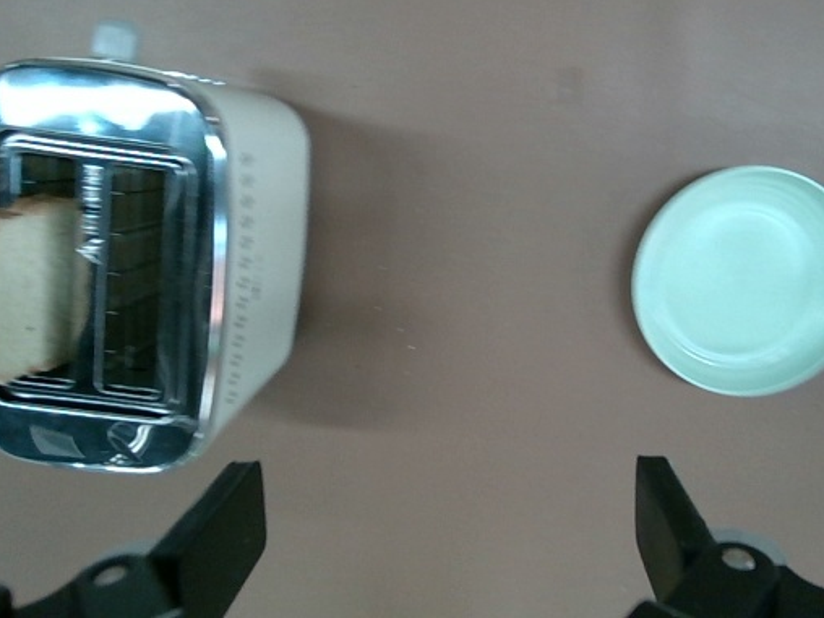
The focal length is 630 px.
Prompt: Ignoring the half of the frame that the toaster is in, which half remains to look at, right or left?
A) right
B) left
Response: A

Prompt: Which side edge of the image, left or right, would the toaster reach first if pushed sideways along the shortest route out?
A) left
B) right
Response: A

